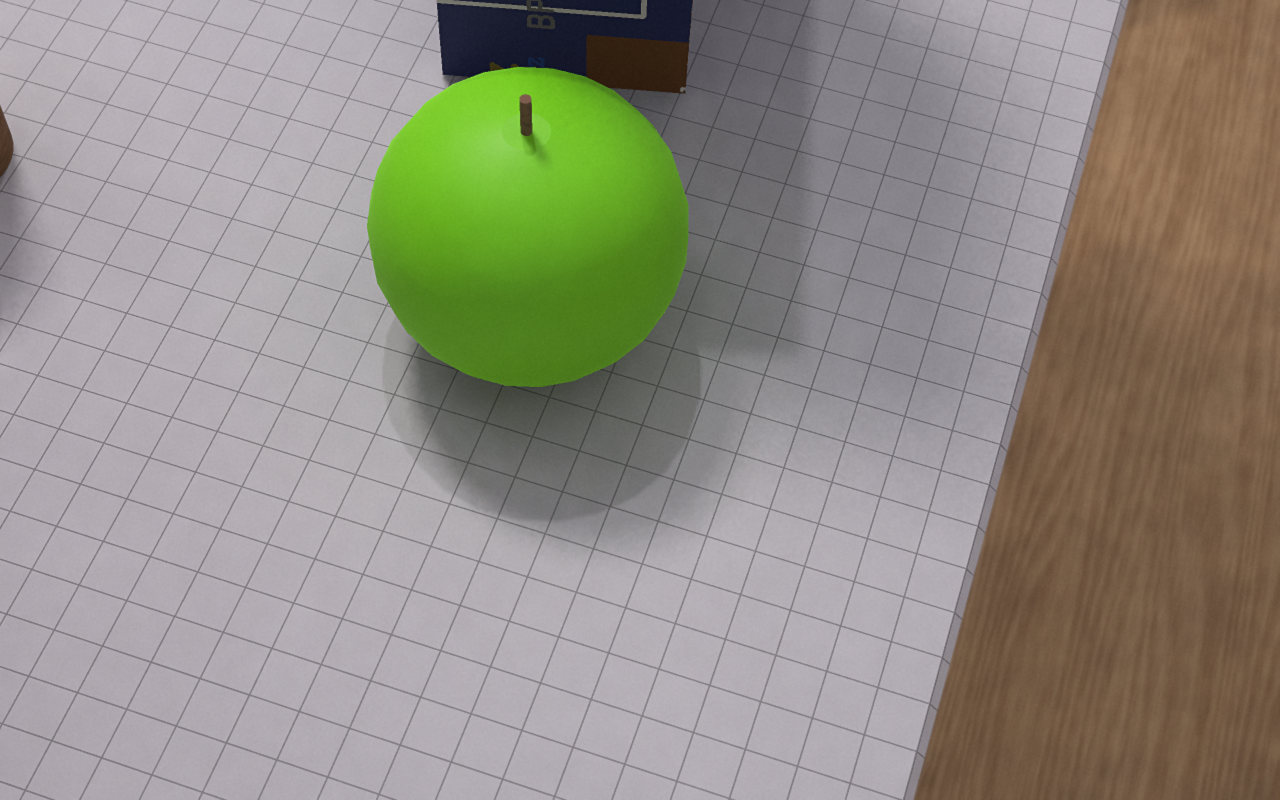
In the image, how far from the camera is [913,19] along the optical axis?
1.672 feet

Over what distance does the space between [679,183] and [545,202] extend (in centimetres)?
3.8

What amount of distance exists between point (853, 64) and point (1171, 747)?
2.597 feet

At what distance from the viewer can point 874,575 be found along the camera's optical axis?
42.0 cm

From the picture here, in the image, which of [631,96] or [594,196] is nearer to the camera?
[594,196]

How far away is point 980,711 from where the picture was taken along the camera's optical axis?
118.9cm

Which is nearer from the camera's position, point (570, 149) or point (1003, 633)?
point (570, 149)

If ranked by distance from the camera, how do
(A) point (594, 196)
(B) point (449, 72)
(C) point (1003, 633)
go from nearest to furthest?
(A) point (594, 196) → (B) point (449, 72) → (C) point (1003, 633)

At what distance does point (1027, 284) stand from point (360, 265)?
161 mm

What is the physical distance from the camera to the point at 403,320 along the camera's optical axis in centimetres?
41.7

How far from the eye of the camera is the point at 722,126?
0.488 metres

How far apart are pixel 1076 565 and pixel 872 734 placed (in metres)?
0.879

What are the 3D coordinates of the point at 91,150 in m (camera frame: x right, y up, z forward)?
(-0.136, 0.062, 0.477)

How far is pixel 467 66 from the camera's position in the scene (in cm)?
48.9

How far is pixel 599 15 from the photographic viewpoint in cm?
47.0

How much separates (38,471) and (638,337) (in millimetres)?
137

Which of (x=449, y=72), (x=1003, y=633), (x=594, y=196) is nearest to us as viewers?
(x=594, y=196)

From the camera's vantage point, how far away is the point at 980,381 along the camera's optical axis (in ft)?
1.471

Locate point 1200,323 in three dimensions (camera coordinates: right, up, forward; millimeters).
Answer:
(395, 54, 1352)

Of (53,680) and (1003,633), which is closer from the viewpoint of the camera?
(53,680)

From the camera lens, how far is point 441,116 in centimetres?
40.7

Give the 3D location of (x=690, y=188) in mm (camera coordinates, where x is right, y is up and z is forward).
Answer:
(13, 53, 477)
